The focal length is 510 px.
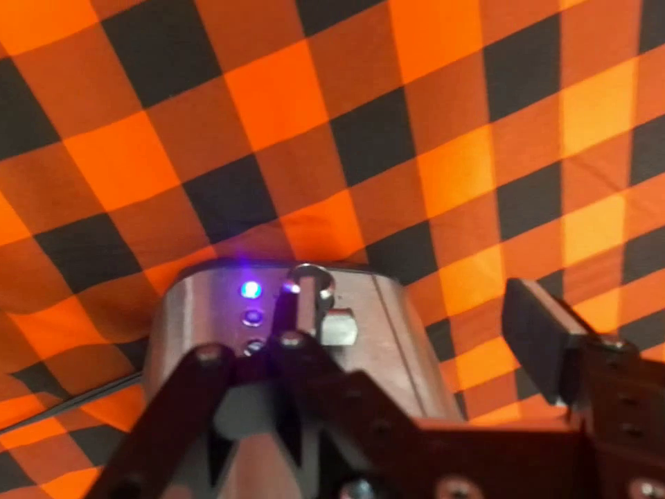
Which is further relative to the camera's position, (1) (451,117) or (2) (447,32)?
(1) (451,117)

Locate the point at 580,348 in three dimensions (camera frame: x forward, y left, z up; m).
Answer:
(0.131, -0.063, -0.025)

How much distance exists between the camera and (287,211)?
27.3 cm

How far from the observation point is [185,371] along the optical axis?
0.11 meters

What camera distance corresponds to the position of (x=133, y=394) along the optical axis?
317 millimetres

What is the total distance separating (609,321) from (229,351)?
0.34 metres

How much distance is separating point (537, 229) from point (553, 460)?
0.24 meters

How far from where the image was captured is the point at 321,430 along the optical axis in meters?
0.10

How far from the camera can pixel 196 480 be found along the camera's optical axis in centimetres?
9.0

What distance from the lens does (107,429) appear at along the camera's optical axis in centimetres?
33.6

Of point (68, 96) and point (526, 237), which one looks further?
point (526, 237)

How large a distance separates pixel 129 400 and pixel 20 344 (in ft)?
0.24

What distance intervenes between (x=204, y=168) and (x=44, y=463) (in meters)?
0.25

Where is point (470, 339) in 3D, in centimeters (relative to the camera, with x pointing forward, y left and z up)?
(35.1, -9.4, -6.2)

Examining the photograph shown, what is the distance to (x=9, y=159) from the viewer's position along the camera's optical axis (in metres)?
0.23

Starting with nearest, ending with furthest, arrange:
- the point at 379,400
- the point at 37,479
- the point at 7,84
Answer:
the point at 379,400, the point at 7,84, the point at 37,479

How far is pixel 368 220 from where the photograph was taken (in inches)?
11.20
